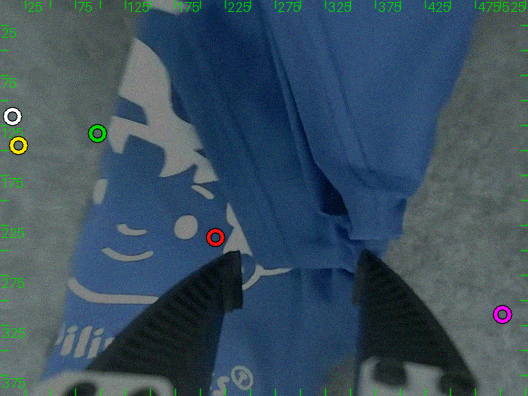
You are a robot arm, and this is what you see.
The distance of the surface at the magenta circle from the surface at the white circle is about 0.25 m.
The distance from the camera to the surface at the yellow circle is 0.17 m.
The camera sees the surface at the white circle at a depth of 0.17 m.
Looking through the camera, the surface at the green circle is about 0.17 m away.
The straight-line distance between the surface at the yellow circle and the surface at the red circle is 0.10 m.
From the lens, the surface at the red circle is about 0.17 m away.
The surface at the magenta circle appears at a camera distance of 0.18 m.
